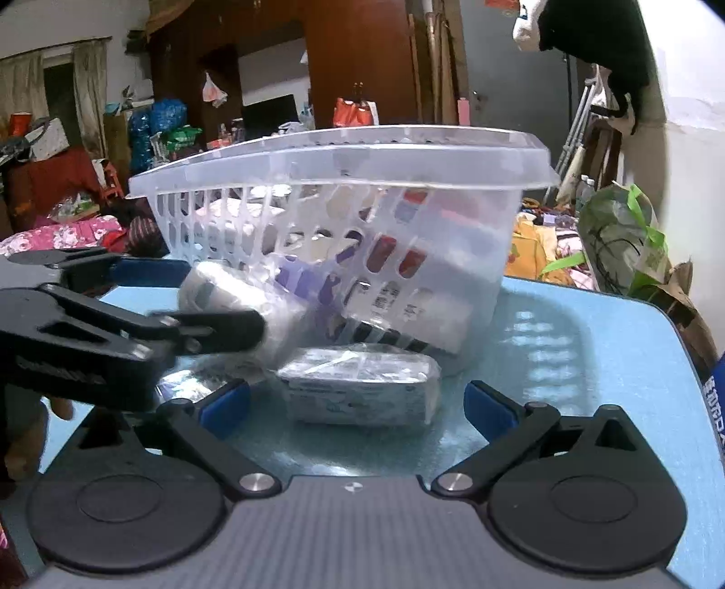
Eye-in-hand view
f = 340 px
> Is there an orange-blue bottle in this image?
No.
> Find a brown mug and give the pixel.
Not visible.
